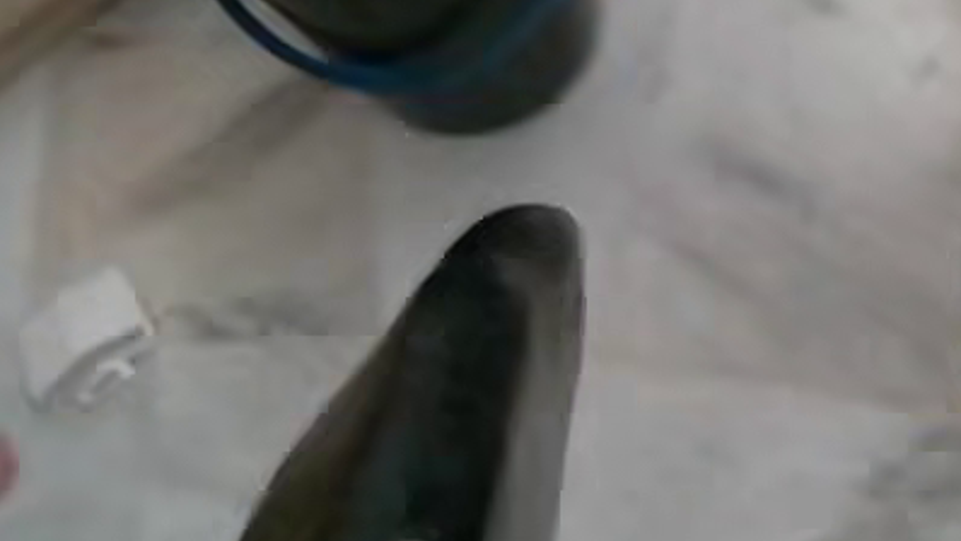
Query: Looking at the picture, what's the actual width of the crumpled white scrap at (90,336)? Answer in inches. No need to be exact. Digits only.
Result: 4
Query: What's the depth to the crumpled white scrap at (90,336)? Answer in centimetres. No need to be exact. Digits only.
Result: 80
